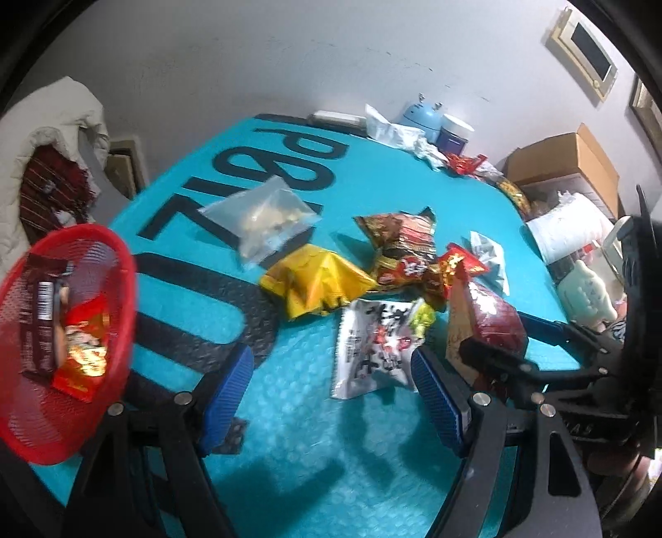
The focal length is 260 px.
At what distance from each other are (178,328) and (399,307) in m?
0.158

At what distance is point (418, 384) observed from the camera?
104 millimetres

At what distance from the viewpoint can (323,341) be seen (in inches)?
7.06

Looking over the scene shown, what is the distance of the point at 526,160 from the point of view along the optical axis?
398 mm

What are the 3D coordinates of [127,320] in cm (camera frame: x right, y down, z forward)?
(-10.5, 2.1, 10.1)

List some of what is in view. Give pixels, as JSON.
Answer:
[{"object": "red basket", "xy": [120, 290]}]

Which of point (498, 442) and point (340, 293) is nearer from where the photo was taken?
point (498, 442)

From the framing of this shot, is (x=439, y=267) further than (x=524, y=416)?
Yes

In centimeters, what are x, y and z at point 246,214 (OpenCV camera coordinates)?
(-7.0, -5.5, 20.0)

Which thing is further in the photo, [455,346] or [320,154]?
[320,154]

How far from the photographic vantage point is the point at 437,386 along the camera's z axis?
0.275 ft

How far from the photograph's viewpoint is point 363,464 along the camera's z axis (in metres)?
0.130

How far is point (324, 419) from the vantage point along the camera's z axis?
14.5 centimetres

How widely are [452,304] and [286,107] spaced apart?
1.817 ft

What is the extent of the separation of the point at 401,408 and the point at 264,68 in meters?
0.649

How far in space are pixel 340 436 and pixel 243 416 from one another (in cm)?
6.2

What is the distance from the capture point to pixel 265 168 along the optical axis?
0.306m

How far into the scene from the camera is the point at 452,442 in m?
0.063
